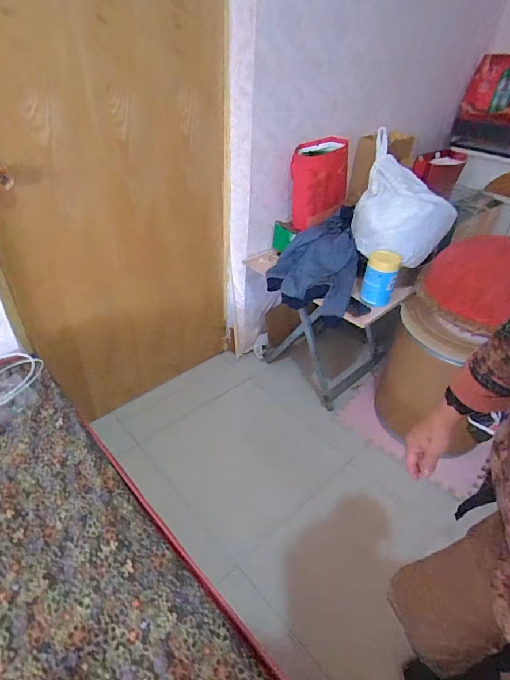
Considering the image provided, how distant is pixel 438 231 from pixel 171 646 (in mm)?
1419

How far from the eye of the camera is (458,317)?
1226 mm

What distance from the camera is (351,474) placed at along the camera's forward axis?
5.141 feet

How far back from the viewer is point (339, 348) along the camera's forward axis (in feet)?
6.30

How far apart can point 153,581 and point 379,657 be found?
0.76m

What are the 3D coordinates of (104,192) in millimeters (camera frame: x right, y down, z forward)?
(-505, -495, 1330)

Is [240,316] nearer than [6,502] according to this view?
No

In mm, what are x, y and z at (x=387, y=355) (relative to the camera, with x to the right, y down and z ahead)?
(658, 79, 1974)

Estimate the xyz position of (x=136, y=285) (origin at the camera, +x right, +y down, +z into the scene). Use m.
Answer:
(-0.483, -0.223, 1.610)

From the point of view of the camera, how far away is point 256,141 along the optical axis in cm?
142.0

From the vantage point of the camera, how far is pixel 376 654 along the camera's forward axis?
1.08 m

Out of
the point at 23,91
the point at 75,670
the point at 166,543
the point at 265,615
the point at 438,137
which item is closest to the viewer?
the point at 75,670

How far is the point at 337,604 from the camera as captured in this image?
1206 mm

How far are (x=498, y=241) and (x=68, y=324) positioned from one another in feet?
5.03

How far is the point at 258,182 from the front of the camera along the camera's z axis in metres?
1.51

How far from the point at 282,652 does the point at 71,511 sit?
703mm

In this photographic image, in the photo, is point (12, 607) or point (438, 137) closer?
point (12, 607)

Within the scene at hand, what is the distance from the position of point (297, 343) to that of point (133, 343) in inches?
30.05

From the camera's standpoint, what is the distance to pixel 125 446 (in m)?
1.53

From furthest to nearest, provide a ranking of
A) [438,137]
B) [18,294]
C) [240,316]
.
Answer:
[438,137], [240,316], [18,294]

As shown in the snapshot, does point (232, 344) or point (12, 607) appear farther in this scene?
point (232, 344)

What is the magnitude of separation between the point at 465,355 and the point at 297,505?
808 mm

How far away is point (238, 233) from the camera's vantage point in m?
1.65
